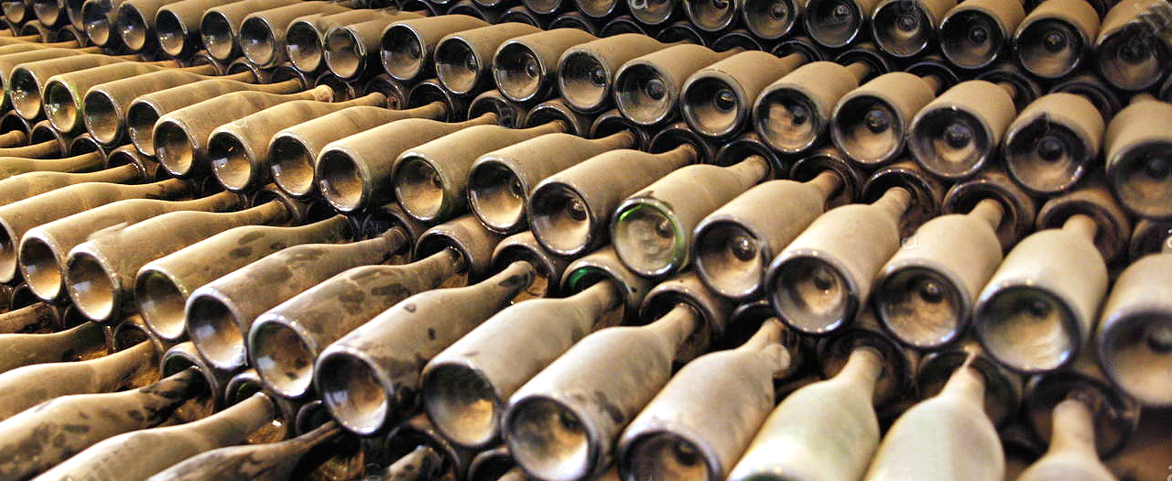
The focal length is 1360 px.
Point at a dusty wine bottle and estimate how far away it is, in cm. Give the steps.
Position in the image: (149, 243)
Edge pixels: (67, 288), (285, 199)
Apparent size = √((285 − 67)² + (288 − 199)²) = 235 px
True size ≈ 26.7 cm
Depth = focal length × true size ÷ apparent size = 1360 × 26.7 ÷ 235 = 154.5 cm
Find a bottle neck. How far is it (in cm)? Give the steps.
Position in the image: (235, 420)
Edge pixels: (179, 429), (276, 406)
Apparent size = √((276 − 179)² + (429 − 406)²) = 100 px
True size ≈ 10.3 cm
Depth = focal length × true size ÷ apparent size = 1360 × 10.3 ÷ 100 = 140.1 cm
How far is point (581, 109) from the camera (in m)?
1.646
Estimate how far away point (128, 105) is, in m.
1.781
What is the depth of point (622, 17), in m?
1.815
